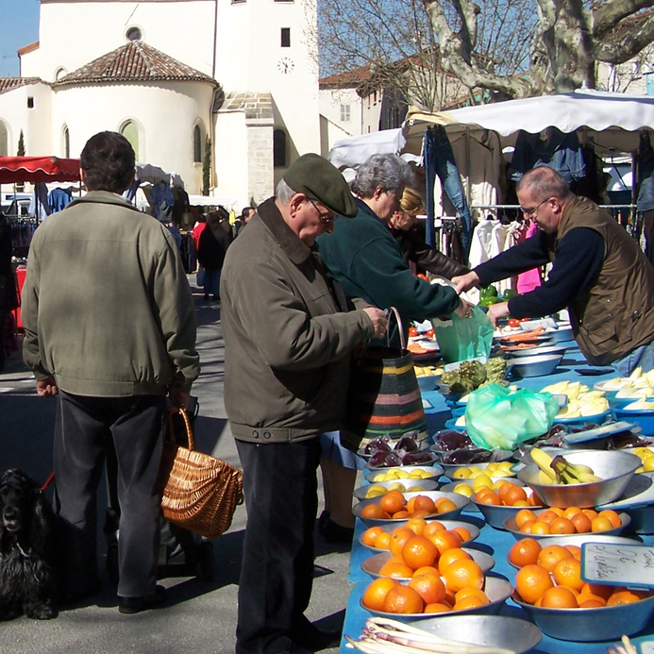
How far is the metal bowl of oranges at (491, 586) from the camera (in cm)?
222.9
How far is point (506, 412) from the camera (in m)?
3.65
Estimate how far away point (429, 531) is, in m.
2.75
